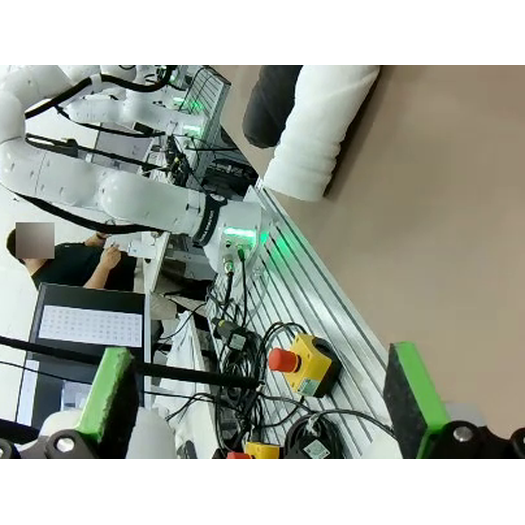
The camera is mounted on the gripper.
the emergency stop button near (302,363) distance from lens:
72.9 cm
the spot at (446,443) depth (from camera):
9.2 cm
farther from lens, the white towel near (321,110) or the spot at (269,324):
The spot at (269,324)
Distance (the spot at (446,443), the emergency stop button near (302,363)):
64.9 cm
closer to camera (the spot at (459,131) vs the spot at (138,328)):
The spot at (459,131)
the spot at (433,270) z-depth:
38.4 cm
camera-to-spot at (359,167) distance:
52.8 cm
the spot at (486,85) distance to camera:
35.6 cm
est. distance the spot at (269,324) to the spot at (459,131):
68.4 cm
